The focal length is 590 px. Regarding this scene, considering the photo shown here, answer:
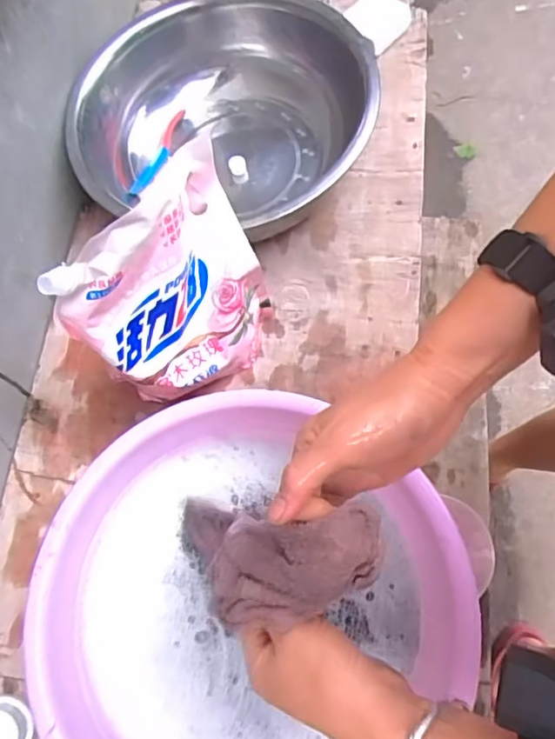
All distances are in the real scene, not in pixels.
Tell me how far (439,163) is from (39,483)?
4.178 ft

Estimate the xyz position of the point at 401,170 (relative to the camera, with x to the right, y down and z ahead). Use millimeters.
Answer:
(159, -256, 755)

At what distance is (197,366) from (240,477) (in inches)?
5.25

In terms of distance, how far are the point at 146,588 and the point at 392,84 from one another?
0.705 m

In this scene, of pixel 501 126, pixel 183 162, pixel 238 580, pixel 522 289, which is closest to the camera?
pixel 522 289

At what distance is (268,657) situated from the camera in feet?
1.142

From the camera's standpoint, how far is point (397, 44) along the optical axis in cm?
83.3

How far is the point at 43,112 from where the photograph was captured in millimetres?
675

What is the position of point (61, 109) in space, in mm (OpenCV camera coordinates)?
(-265, -319, 719)

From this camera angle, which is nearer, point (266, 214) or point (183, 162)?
point (183, 162)

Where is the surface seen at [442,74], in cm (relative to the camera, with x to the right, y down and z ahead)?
(46.6, -83.4, 165.9)

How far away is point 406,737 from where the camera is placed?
0.956 ft

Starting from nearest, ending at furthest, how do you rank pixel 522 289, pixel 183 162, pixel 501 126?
pixel 522 289 < pixel 183 162 < pixel 501 126

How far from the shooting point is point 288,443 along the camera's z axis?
1.861 ft

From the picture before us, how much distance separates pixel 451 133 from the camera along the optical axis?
1.552 meters

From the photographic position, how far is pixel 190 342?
2.012 feet

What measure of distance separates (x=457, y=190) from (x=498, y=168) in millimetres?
129

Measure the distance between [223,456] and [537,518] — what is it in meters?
0.852

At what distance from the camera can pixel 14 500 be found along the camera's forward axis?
64.6cm

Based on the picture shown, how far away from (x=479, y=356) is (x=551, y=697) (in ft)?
0.541

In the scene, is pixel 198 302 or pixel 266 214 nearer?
pixel 198 302

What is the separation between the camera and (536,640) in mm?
1068
